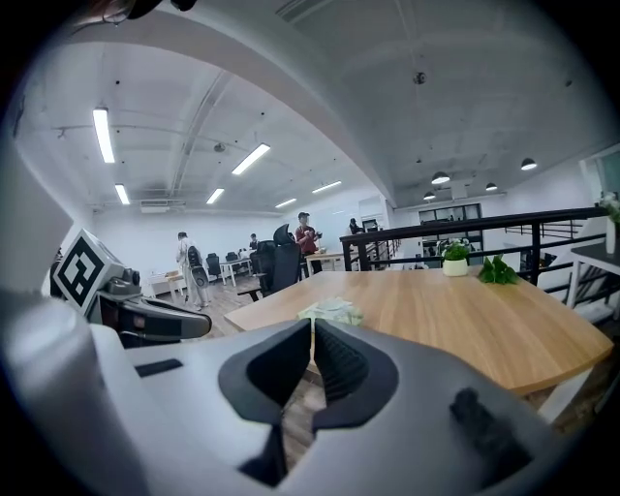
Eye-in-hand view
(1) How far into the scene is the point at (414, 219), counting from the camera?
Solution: 5.6 meters.
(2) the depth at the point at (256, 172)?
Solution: 4.5 meters.
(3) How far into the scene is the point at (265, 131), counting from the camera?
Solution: 2.8 meters.
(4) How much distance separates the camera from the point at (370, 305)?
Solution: 0.5 meters.
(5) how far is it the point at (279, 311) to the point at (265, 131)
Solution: 3.8 meters.
